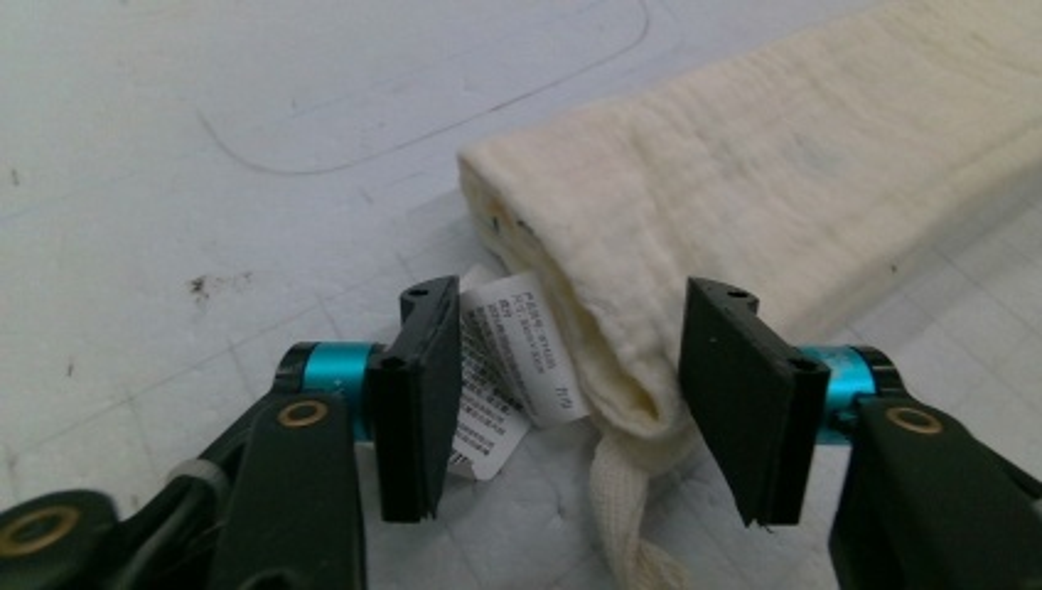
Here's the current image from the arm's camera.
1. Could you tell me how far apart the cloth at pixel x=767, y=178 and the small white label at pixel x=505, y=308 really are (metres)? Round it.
0.07 m
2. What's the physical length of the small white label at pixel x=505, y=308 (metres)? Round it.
0.03 m
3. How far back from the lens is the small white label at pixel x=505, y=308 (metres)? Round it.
0.10 m
